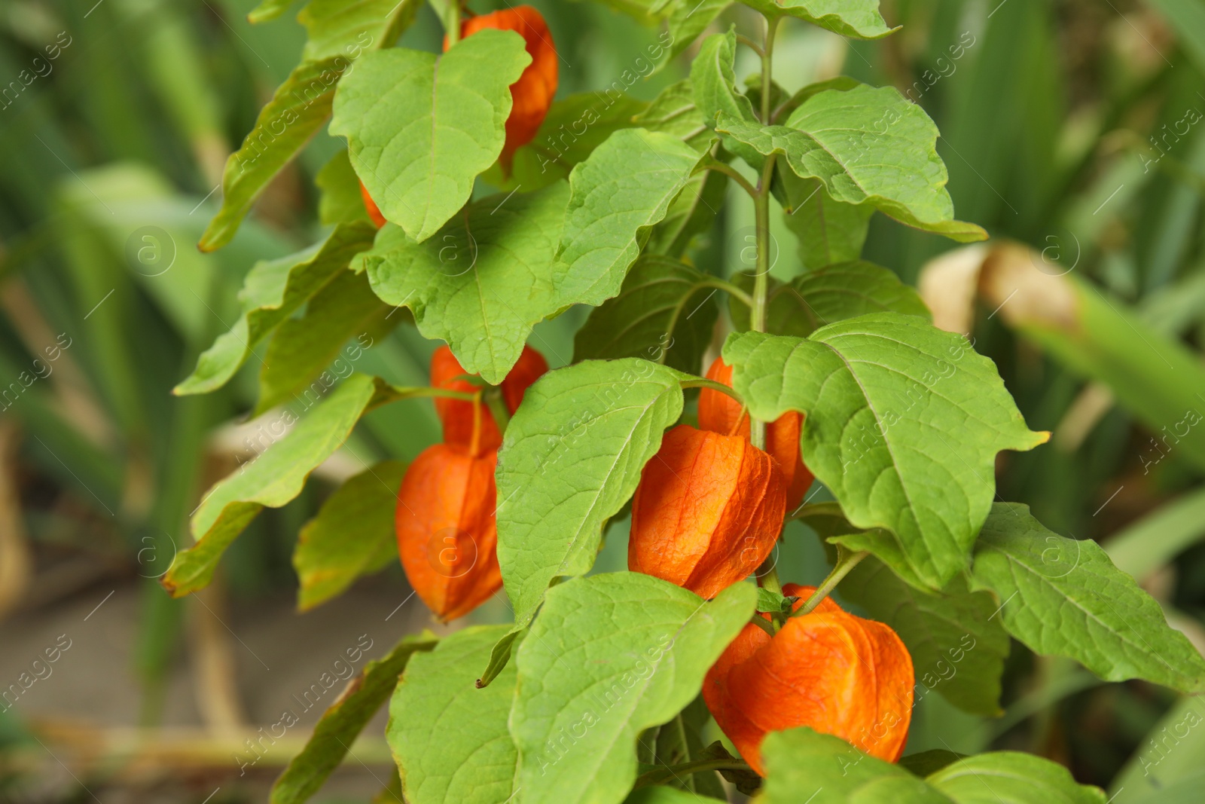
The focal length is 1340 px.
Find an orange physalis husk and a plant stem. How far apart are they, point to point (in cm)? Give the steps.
Orange physalis husk: pixel (813, 683), depth ≈ 30.3 cm
Plant stem: pixel (764, 230), depth ≈ 35.7 cm
Difference across the image ≈ 10.9 cm
Depth difference = 35.7 - 30.3 = 5.4 cm
Total distance = √(difference across the image² + depth difference²) = √(10.9² + 5.4²) = 12.2 cm
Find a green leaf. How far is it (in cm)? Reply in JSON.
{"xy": [891, 426], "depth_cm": 30.1}
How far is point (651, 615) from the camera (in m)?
0.30
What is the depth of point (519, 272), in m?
0.34
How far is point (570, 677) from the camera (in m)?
0.29
